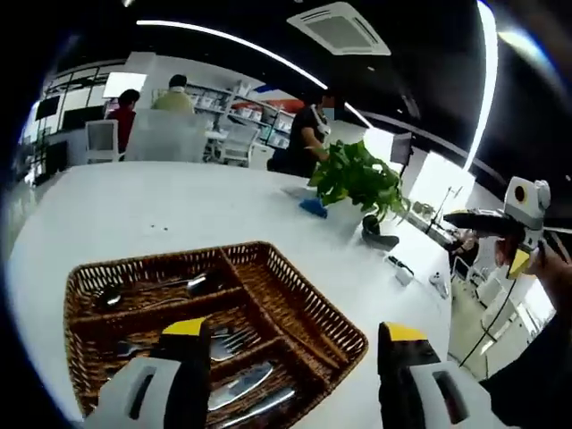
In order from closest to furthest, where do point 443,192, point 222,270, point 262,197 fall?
1. point 222,270
2. point 262,197
3. point 443,192

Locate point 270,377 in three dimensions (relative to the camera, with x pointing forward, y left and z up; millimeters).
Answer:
(170, 31, -171)

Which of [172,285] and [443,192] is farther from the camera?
[443,192]

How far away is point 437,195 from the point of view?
12.810 ft

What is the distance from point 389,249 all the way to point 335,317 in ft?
1.549

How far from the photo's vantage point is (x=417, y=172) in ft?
14.089

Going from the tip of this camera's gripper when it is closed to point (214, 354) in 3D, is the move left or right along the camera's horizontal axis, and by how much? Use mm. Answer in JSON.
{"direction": "left", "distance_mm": 92}

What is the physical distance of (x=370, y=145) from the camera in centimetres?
498.0

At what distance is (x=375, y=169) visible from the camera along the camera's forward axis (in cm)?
53.5

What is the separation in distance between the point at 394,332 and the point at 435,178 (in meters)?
5.526

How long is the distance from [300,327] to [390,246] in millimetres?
489

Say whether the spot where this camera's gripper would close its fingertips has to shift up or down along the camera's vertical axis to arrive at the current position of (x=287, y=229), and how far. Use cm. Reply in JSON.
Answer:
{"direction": "up", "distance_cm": 5.6}

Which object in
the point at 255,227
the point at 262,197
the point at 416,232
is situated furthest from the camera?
the point at 416,232

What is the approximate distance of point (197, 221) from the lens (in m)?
0.401

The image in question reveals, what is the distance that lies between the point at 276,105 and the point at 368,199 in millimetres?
5218

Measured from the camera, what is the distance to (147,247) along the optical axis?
0.875 ft

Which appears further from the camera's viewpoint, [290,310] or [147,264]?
[290,310]

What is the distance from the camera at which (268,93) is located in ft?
13.490

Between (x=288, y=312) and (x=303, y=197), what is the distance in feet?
2.046

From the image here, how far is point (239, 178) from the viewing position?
32.10 inches

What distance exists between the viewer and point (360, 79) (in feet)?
9.408

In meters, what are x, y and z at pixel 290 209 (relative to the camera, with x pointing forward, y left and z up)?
(0.688, 0.020, 0.079)

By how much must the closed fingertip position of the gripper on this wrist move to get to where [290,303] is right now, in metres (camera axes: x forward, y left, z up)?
(0.169, 0.008, -0.068)

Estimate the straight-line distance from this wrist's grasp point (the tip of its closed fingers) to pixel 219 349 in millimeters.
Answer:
137

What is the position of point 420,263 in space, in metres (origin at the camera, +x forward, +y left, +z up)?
(0.722, -0.570, -0.147)

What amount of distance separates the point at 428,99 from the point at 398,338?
163.50 inches

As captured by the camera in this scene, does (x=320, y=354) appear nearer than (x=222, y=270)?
Yes
